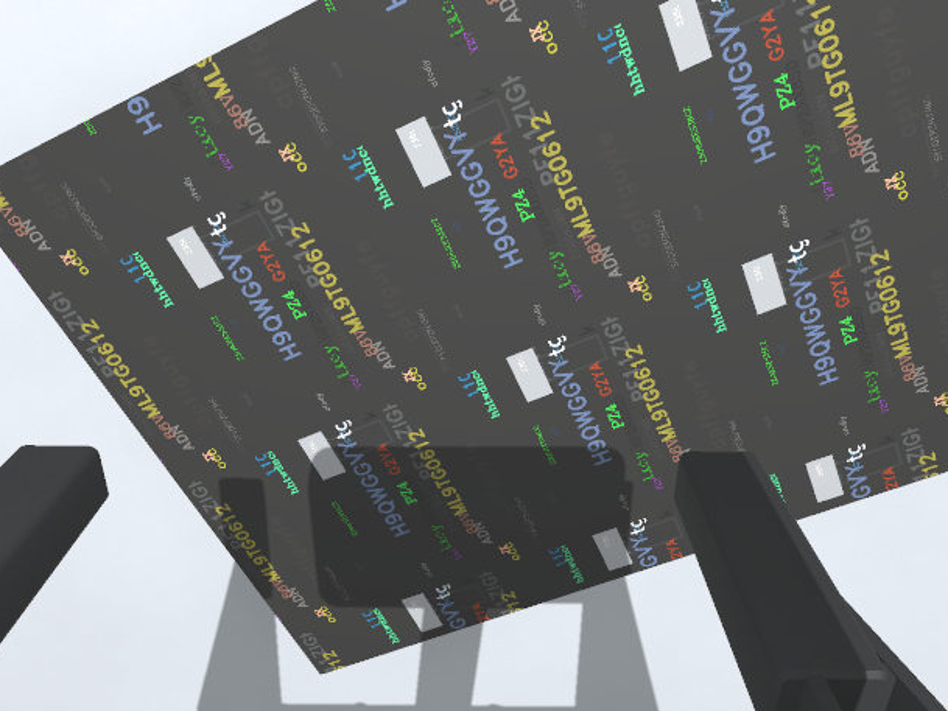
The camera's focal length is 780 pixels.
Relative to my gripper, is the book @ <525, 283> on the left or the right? right
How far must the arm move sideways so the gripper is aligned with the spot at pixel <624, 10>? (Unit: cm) right by 4 cm
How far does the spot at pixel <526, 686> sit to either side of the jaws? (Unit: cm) right by 2 cm
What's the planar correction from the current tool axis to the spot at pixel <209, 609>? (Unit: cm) left by 6 cm and down by 9 cm
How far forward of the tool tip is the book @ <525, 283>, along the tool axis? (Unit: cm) 7 cm
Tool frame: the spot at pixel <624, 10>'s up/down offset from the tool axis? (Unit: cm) up by 5 cm
